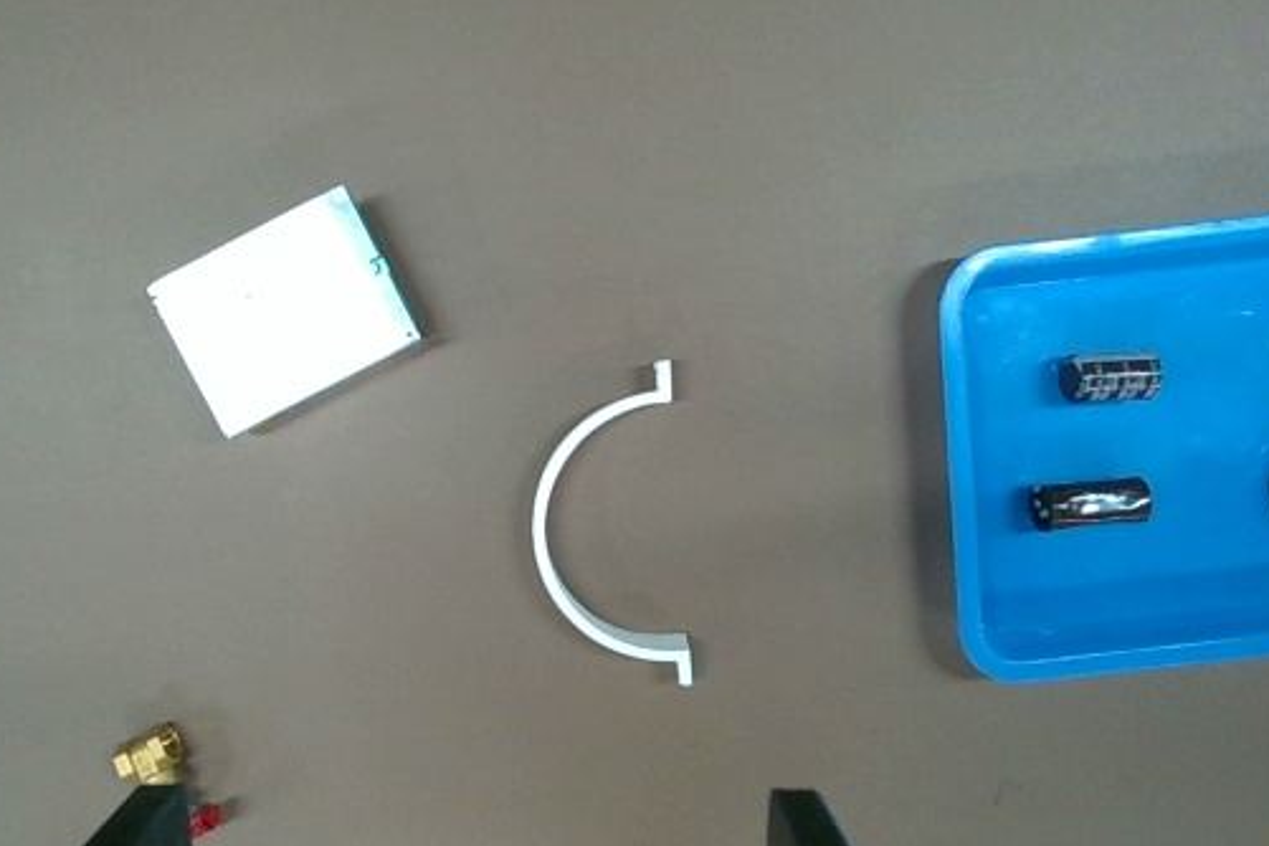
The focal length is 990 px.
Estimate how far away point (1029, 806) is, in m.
0.639
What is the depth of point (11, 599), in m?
0.630
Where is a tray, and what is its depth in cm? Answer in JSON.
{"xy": [1209, 581], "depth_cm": 61.8}
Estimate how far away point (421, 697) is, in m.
0.635
